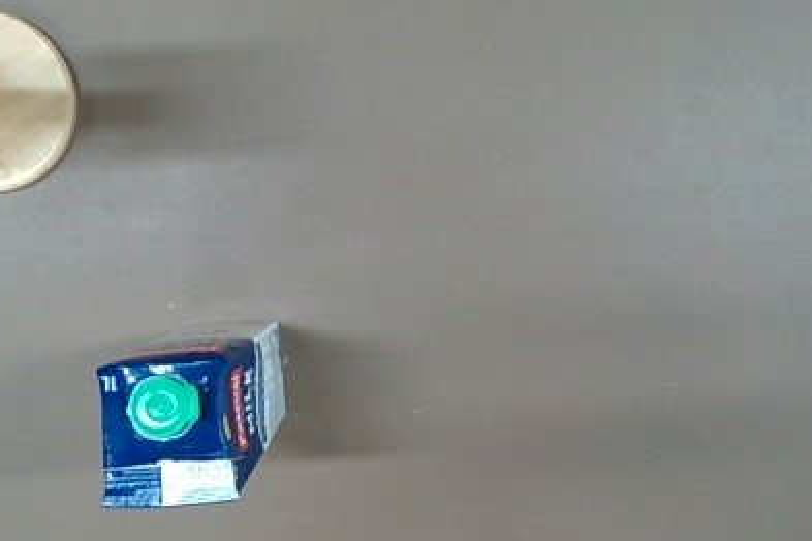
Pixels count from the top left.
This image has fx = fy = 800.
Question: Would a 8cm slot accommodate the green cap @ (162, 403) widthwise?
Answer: Yes.

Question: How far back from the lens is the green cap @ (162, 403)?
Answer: 39.8cm.

